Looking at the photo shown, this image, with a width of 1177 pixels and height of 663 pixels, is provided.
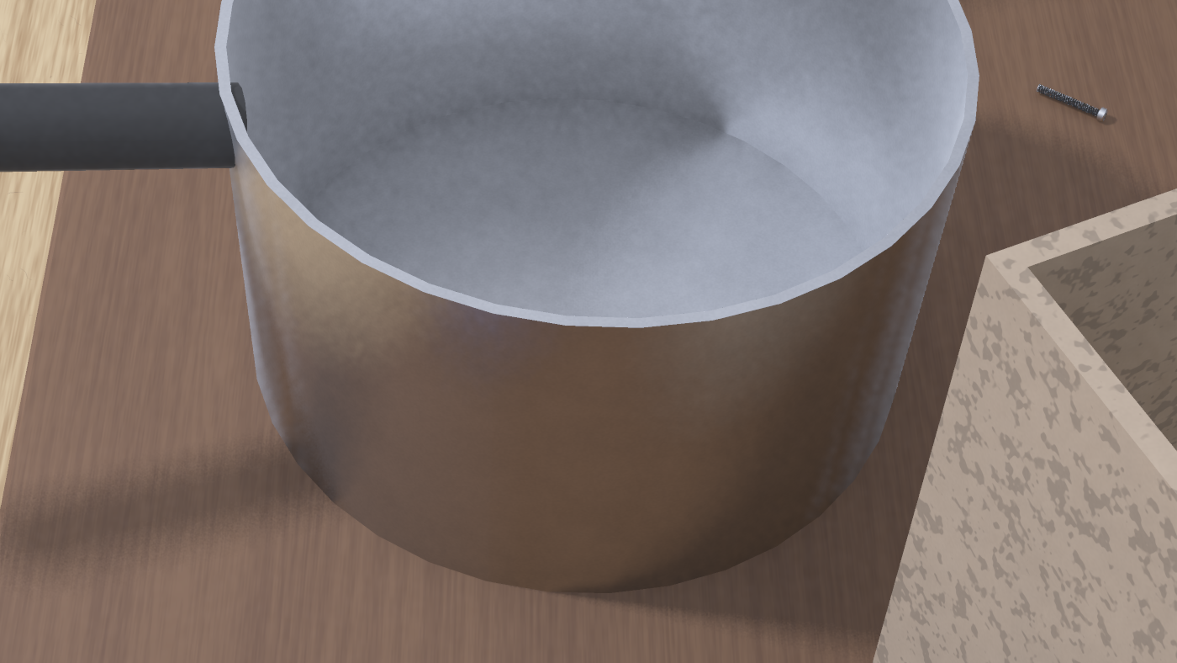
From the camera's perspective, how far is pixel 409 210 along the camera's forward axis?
70.2 cm

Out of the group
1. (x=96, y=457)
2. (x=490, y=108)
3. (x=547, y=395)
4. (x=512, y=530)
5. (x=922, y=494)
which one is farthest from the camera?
(x=490, y=108)

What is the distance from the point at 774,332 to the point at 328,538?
15.3 centimetres

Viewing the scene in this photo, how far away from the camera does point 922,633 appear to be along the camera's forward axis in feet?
1.573

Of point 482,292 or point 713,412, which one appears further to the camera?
point 482,292

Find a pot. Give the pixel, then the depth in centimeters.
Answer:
(569, 220), 70.3 centimeters

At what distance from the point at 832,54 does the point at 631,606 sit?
0.181 m

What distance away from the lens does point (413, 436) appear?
580 mm

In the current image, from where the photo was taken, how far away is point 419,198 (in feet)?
2.313

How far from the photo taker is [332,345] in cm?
57.4

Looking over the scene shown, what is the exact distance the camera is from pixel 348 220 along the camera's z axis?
0.697 meters

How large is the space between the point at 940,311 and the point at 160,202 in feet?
0.799

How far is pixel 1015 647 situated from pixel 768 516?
17.6cm

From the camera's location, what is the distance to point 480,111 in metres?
0.732

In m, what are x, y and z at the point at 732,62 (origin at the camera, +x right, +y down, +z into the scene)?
(0.045, -0.084, 0.710)

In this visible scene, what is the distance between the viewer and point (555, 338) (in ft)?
1.747

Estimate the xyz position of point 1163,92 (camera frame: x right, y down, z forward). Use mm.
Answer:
(194, -81, 762)

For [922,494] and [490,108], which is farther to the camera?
[490,108]
